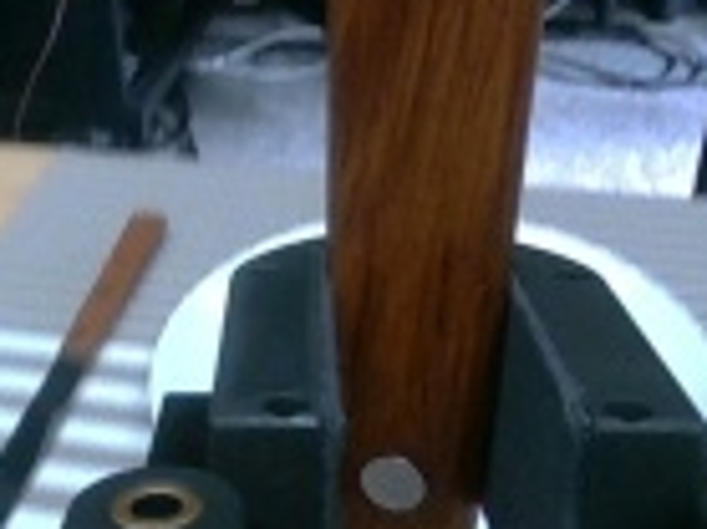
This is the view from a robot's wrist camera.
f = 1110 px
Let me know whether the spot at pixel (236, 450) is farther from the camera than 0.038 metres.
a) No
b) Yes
b
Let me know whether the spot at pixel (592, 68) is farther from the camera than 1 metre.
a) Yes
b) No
a
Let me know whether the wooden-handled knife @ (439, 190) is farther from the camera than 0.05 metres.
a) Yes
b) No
a
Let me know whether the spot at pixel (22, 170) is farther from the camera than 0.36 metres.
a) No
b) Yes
b
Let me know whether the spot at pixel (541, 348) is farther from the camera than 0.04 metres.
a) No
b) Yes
b
